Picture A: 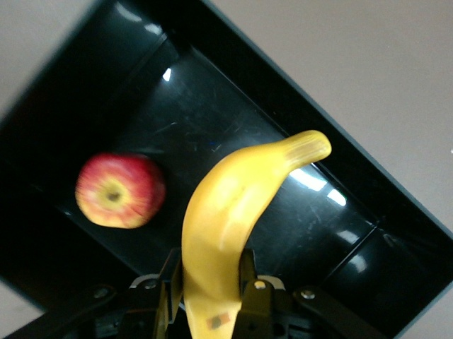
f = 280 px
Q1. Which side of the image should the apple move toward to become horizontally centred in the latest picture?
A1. right

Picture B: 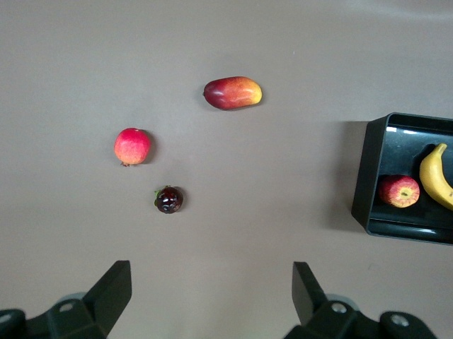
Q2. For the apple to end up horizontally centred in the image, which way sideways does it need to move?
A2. left

